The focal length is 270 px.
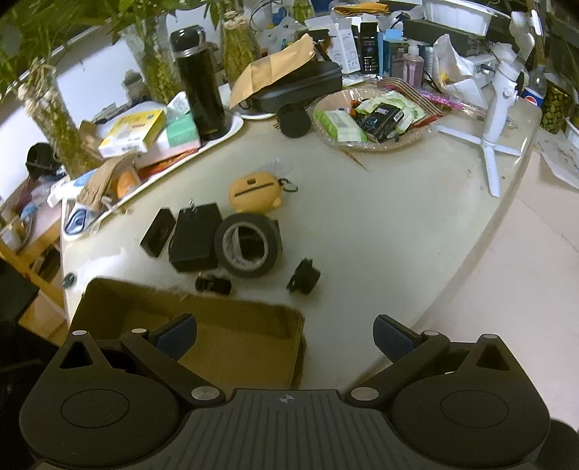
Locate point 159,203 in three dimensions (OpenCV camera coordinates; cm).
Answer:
(-21.3, -7.9, 41.4)

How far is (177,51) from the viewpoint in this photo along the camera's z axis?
1.136 ft

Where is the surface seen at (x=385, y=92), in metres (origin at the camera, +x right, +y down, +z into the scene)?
(0.215, -0.345, 0.489)

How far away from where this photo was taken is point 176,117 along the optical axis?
0.463m

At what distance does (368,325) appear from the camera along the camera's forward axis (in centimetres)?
26.0

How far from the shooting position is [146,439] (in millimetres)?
37

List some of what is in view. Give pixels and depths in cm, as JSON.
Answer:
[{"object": "black plug adapter", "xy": [195, 237], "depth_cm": 30.7}, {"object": "empty cardboard box", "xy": [231, 332], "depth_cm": 26.3}, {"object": "white tripod", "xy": [496, 119], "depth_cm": 31.4}, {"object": "flat black bar", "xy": [157, 231], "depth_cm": 33.9}, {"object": "yellow case", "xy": [253, 192], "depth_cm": 34.1}]

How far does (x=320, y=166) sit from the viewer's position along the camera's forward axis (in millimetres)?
409

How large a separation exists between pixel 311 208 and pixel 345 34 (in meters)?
0.540

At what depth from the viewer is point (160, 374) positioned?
0.201 feet

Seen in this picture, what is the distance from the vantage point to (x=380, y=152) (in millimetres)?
415

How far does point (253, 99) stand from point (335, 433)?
0.575 metres

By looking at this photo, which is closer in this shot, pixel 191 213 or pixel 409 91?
pixel 191 213

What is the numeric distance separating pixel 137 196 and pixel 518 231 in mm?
1235

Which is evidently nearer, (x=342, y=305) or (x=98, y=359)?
(x=98, y=359)

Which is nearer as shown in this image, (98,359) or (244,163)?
(98,359)

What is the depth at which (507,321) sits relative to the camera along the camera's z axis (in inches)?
24.21

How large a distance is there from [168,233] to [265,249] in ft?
0.556
